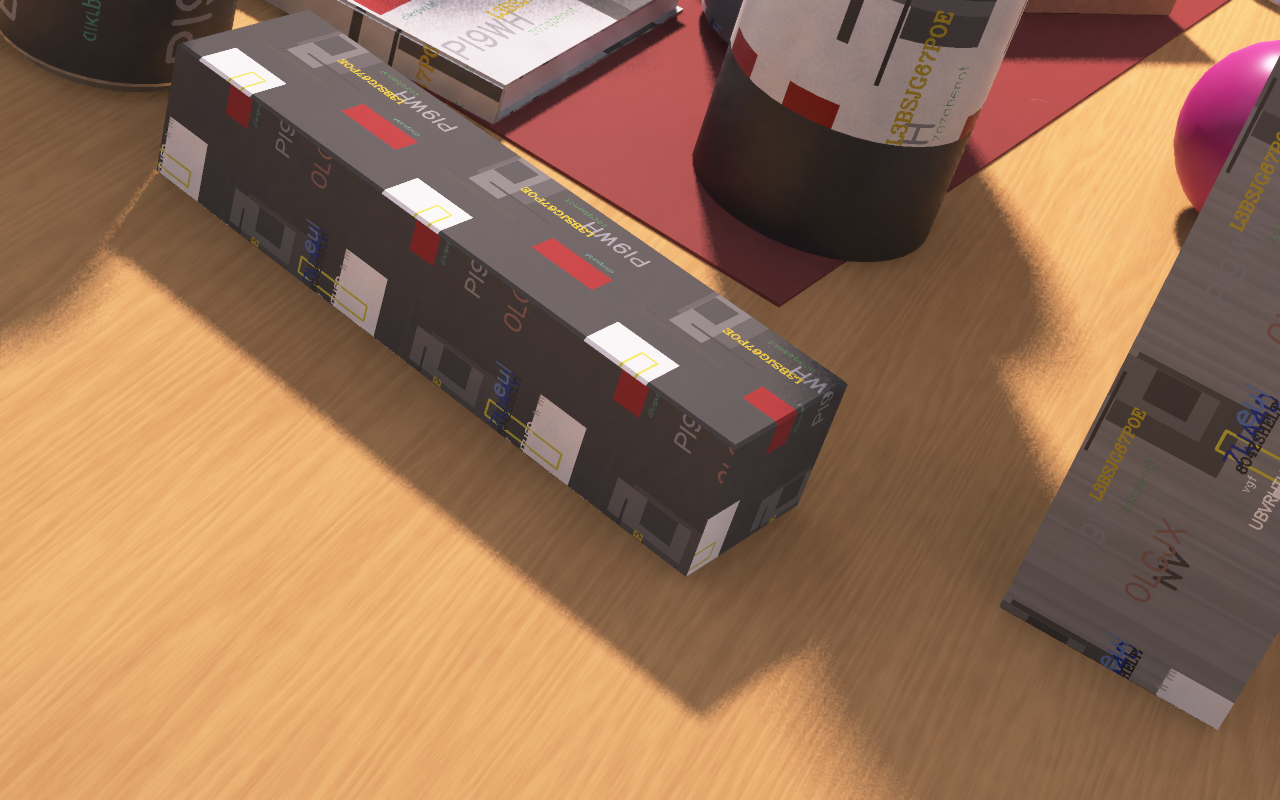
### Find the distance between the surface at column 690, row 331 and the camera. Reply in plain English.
The surface at column 690, row 331 appears at a camera distance of 19.5 inches.

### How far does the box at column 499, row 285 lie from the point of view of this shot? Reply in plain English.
Looking through the camera, the box at column 499, row 285 is about 19.4 inches away.

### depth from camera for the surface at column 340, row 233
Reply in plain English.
In this image, the depth of the surface at column 340, row 233 is roughly 20.5 inches.

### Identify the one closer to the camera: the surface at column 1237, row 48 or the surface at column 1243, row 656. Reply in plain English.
Of the surface at column 1237, row 48 and the surface at column 1243, row 656, the lower depth value goes to the surface at column 1243, row 656.

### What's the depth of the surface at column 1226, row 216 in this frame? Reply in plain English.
The image puts the surface at column 1226, row 216 at a depth of 17.3 inches.

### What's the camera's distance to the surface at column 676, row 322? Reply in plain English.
By my estimate, the surface at column 676, row 322 is 19.5 inches from the camera.

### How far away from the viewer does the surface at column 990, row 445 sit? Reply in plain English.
Along the camera's viewing axis, the surface at column 990, row 445 is 22.2 inches out.

